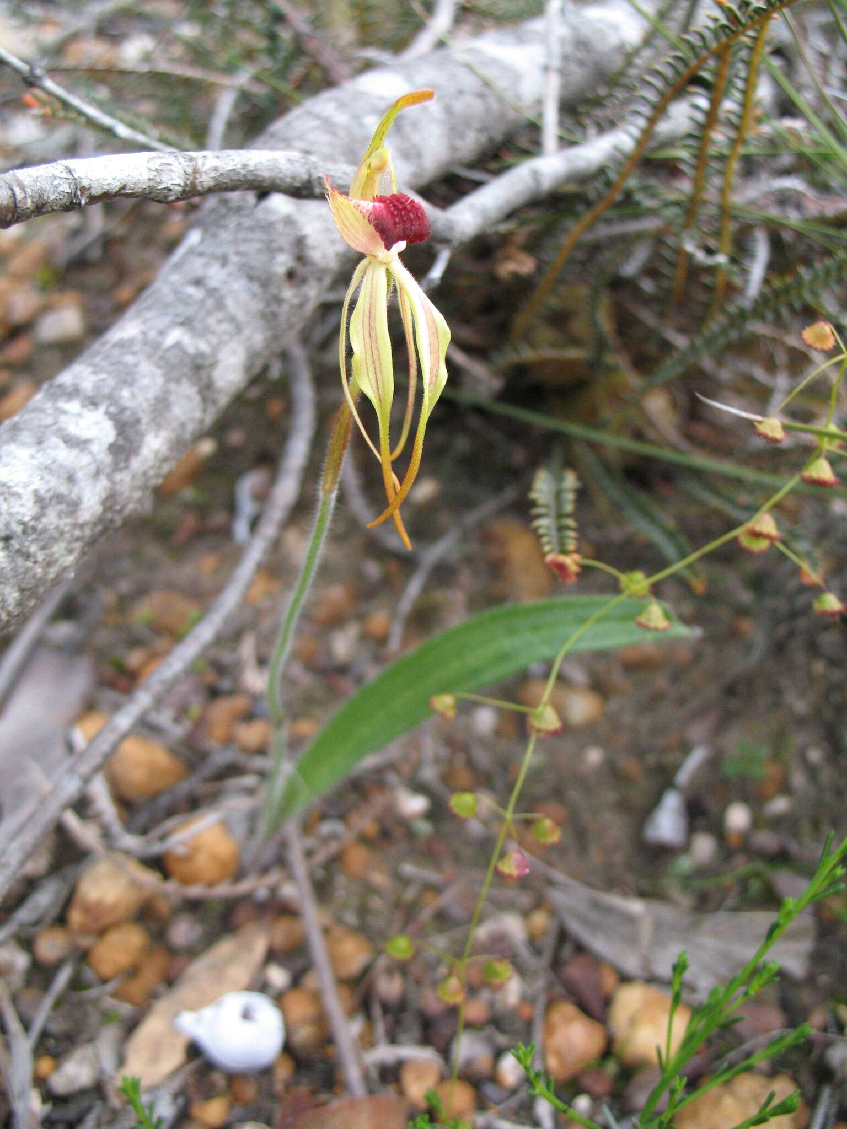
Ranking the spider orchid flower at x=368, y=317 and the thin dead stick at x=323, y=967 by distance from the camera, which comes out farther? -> The thin dead stick.
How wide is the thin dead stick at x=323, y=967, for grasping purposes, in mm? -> Approx. 3 millimetres.
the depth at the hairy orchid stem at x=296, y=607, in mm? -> Approx. 174 millimetres.
